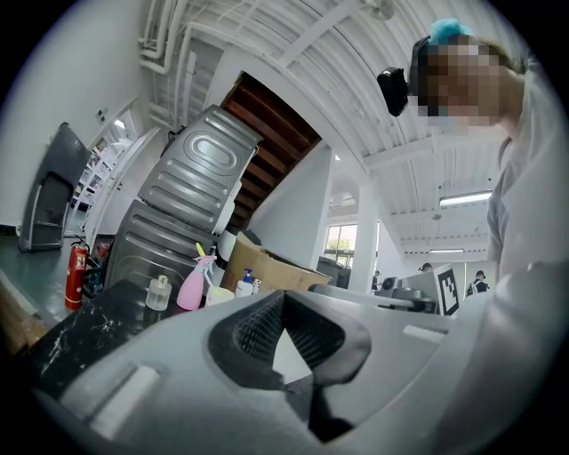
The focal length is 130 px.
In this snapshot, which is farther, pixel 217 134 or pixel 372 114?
pixel 372 114

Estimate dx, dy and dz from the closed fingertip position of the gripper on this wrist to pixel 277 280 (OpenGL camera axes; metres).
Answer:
(-0.042, -0.227, -0.547)

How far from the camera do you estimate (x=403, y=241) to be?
12.495 feet

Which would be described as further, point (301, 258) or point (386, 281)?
point (301, 258)

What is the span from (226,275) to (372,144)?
2.352 metres

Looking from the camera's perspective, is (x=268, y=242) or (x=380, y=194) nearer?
(x=268, y=242)

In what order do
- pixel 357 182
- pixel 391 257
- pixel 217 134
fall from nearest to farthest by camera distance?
pixel 217 134
pixel 357 182
pixel 391 257

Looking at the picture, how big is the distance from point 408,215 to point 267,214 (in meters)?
3.278

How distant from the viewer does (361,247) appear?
1.673m

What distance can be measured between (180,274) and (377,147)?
2.548 metres

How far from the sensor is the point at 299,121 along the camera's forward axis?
5.002ft

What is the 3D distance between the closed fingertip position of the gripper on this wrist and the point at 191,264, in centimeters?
77.1

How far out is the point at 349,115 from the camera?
1.273 meters

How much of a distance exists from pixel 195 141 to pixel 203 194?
356 mm

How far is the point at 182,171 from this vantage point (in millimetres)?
637

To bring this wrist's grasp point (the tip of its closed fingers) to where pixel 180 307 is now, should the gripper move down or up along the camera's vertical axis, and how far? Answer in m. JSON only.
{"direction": "down", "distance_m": 0.227}

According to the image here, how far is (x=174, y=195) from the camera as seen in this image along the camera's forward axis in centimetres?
61.2

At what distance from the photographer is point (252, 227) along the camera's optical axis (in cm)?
247.0

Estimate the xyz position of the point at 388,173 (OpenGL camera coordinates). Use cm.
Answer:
(177.4, 88.9, -185.4)

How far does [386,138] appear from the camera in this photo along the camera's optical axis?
1.351m

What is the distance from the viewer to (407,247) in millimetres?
4106

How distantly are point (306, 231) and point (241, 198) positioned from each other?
138.8cm

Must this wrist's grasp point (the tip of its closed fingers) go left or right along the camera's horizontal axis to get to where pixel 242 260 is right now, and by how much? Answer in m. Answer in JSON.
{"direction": "left", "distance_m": 0.267}

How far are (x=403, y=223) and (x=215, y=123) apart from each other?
4.095 meters

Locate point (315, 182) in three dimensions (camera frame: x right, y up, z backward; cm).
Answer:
(37.6, 53.2, -157.7)

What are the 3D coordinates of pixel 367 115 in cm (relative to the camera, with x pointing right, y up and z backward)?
(100.2, 133.9, -118.2)

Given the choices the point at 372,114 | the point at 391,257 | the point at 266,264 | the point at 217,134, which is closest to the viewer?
the point at 266,264
